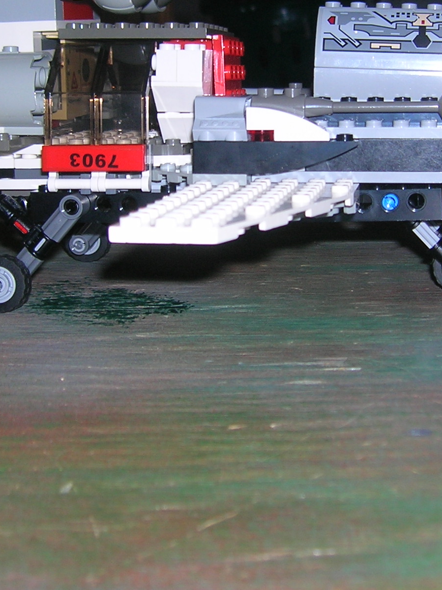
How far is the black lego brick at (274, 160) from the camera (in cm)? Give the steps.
Opposite edges: (193, 147), (356, 147)
Real span: about 4.8 cm
Span in the image = 356 - 193 = 163 px
Focal length: about 1100 px
Distance = focal length * real span / span in the image = 1100 * 4.8 / 163 = 32.4 cm
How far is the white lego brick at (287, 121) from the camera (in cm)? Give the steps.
Opposite edges: (245, 120), (330, 135)
Real span: about 2.5 cm
Span in the image = sqrt((330 - 245)^2 + (135 - 120)^2) = 86 px
Distance = focal length * real span / span in the image = 1100 * 2.5 / 86 = 32.0 cm
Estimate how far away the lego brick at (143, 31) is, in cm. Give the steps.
Opposite edges: (58, 30), (227, 30)
Real span: about 5.7 cm
Span in the image = 227 - 58 = 169 px
Distance = focal length * real span / span in the image = 1100 * 5.7 / 169 = 37.1 cm
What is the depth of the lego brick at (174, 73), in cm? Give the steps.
Opposite edges: (177, 42), (177, 112)
Real span: about 2.2 cm
Span in the image = 112 - 42 = 70 px
Distance = focal length * real span / span in the image = 1100 * 2.2 / 70 = 34.6 cm
